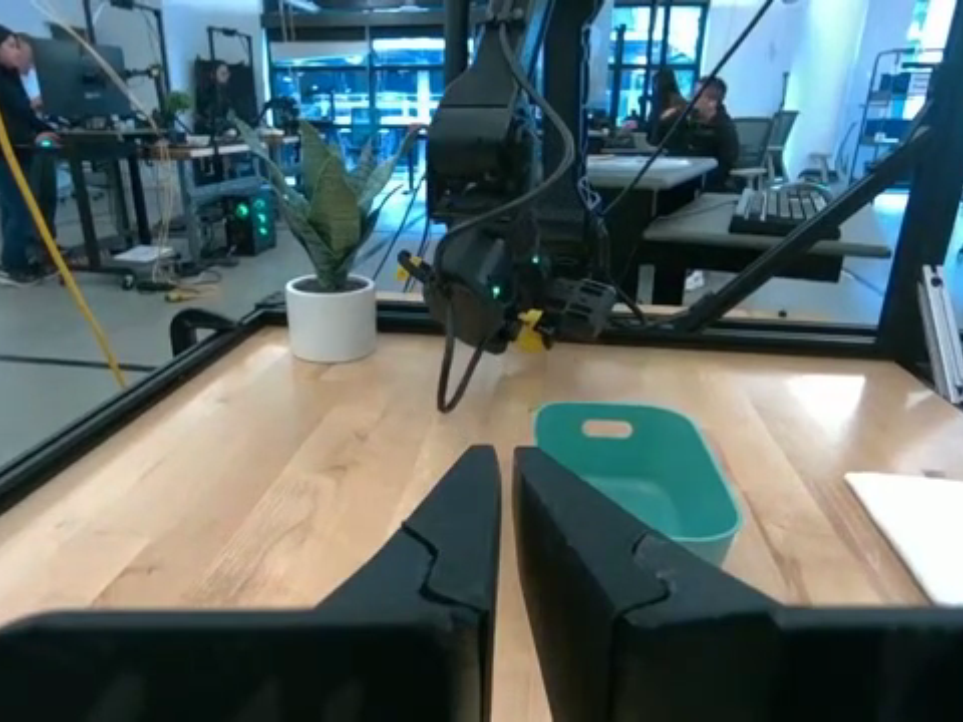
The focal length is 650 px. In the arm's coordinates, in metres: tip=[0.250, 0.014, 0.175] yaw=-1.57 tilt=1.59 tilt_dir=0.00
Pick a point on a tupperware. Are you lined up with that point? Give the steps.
Tupperware: at (636, 466)
Going straight down, the gripper lands: below the image
Gap right in the image ≈ 0.121 m
Gap up in the image ≈ 0.312 m
Image right, in the arm's axes = (cos(yaw), sin(yaw)) = (cos(-1.57), sin(-1.57)) = (0.001, -1.000)
Image up, in the arm's axes = (-sin(yaw), cos(yaw)) = (1.000, 0.001)
Move = gap right · image right + gap up · image up = 0.121 · (0.001, -1.000) + 0.312 · (1.000, 0.001) = (0.312, -0.121) m
Target = tip + move = (0.250, 0.014) + (0.312, -0.121) = (0.562, -0.107) m
Distance to move = √(0.312² + (-0.121)²) = 0.335 m
Lined up (within 0.02 m)? 0.335 ≥ 0.02, so no
